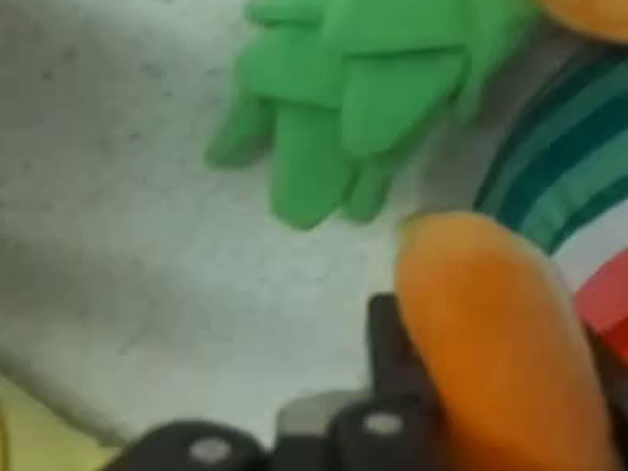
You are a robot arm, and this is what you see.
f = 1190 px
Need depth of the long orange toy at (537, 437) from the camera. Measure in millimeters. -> About 135 millimeters.
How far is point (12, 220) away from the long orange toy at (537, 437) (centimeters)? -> About 19.2 centimeters.
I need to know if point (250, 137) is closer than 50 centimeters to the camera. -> Yes.
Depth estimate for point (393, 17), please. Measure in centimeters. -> About 23.9 centimeters.
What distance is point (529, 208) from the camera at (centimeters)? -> About 25.7 centimeters.
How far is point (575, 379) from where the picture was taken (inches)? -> About 5.6 inches.
